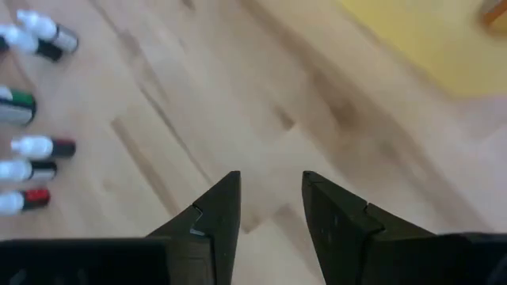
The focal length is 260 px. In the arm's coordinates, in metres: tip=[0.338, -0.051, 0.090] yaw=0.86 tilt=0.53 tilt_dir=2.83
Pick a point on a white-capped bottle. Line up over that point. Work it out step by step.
White-capped bottle: pixel (41, 26)
Spot straight below the gripper: (292, 179)
Error right in the image: about -0.210 m
Error up in the image: about 0.132 m
Image right, in the arm's axes = (cos(yaw), sin(yaw)) = (cos(0.86), sin(0.86)) = (0.652, 0.758)
Image up, in the arm's axes = (-sin(yaw), cos(yaw)) = (-0.758, 0.652)
Move = error right * image right + error up * image up = -0.210 * (0.652, 0.758) + 0.132 * (-0.758, 0.652) = (-0.237, -0.073) m
Target = tip + move = (0.338, -0.051) + (-0.237, -0.073) = (0.101, -0.124) m
Distance to move = sqrt((-0.237)^2 + (-0.073)^2) = 0.248 m
Already lined up (within 0.02 m)? 0.248 >= 0.02, so no
